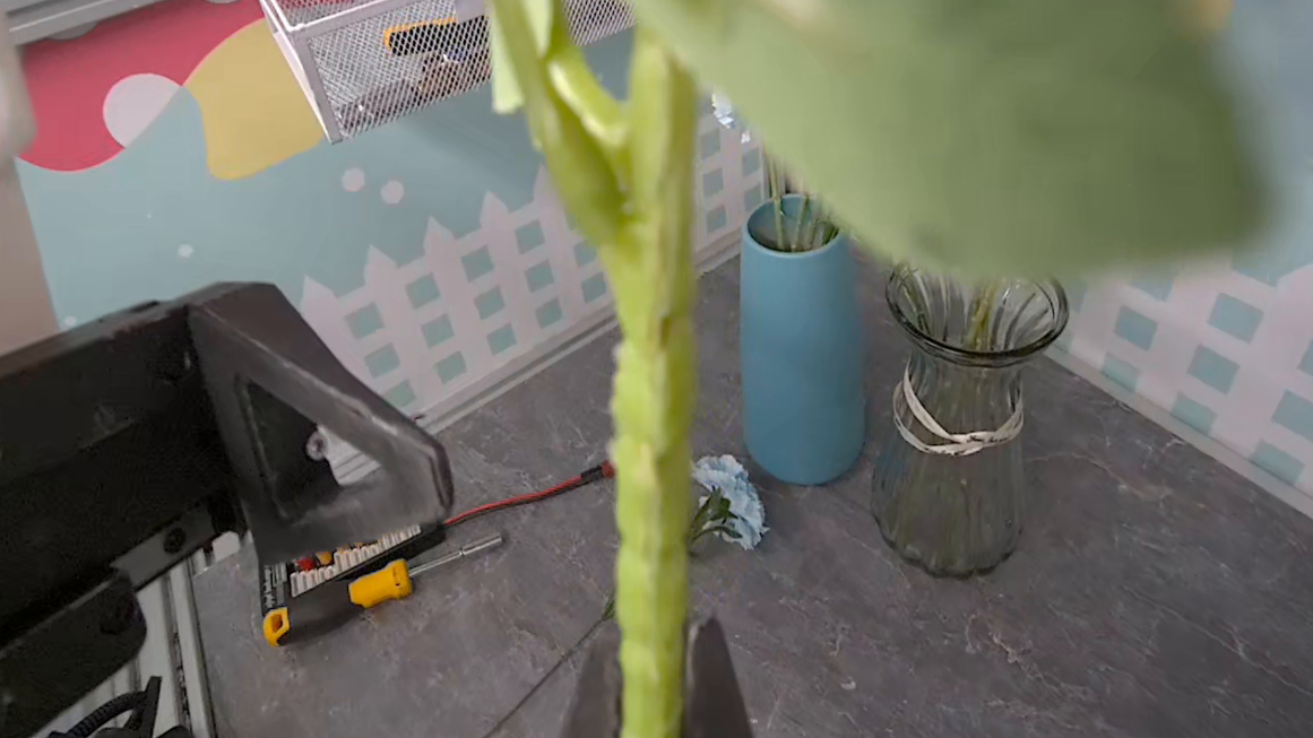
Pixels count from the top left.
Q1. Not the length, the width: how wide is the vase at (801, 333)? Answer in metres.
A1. 0.088 metres

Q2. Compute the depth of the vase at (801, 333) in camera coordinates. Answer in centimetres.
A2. 53.4 centimetres

